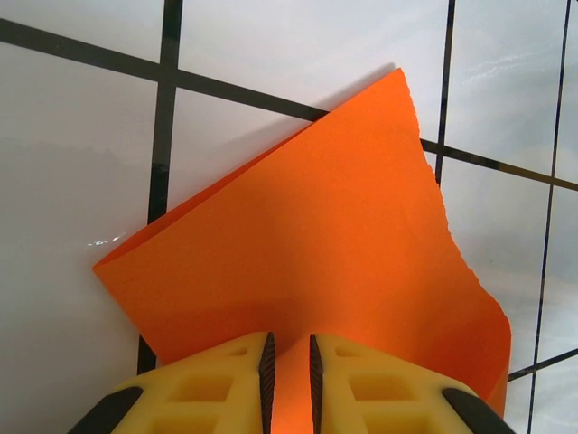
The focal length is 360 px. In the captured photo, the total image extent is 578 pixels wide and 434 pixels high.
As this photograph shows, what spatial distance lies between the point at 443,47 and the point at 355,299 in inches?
3.82

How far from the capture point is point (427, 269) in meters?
0.131

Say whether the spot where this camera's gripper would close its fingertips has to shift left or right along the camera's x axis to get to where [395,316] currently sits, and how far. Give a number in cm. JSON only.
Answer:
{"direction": "right", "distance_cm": 3.6}

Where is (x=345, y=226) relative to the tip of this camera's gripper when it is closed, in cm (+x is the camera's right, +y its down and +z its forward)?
(1.6, -3.2, 1.3)

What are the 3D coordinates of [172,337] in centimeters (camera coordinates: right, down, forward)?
(-2.6, 2.7, 8.0)

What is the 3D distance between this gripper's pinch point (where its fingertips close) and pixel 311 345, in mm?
5

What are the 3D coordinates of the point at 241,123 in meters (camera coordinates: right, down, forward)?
(-0.011, -0.024, 0.088)

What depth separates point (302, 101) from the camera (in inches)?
3.84

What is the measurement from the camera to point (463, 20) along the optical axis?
5.35 inches

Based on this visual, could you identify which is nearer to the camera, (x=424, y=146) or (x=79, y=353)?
(x=79, y=353)

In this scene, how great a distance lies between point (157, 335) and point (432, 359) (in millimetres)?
106

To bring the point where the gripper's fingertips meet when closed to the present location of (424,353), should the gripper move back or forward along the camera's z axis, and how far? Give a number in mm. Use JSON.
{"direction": "forward", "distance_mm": 40}

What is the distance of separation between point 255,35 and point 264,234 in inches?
1.96

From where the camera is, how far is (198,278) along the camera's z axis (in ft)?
0.269

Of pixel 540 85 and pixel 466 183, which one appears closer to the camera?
pixel 466 183

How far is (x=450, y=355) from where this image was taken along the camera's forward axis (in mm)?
143

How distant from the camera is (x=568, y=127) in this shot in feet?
0.638

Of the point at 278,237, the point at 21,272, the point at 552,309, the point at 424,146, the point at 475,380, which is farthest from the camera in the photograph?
the point at 552,309

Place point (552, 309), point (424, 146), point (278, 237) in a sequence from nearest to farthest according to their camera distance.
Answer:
point (278, 237)
point (424, 146)
point (552, 309)

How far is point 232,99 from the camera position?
0.086 m

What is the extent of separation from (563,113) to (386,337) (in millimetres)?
165

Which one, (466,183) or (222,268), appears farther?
(466,183)

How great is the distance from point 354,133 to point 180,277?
2.52 inches

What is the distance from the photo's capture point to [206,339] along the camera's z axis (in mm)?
84

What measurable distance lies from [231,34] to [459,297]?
0.126 m

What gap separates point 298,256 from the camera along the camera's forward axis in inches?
3.85

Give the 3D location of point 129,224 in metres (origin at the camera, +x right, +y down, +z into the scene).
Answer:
(-0.033, 0.001, 0.075)
